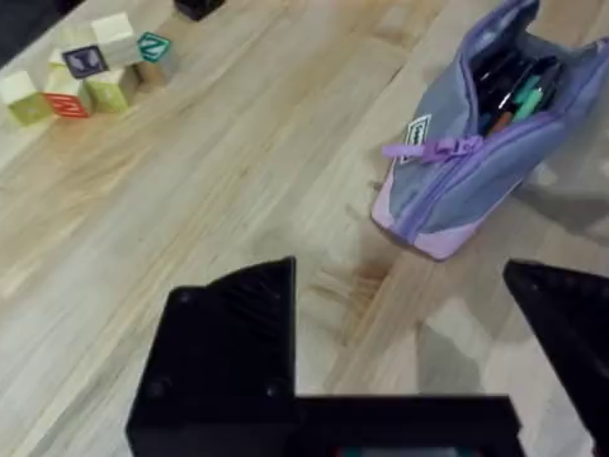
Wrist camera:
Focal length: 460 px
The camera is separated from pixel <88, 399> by 31.0 cm.
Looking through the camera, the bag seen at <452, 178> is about 30.7 cm away.
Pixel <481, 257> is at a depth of 36.6 cm.
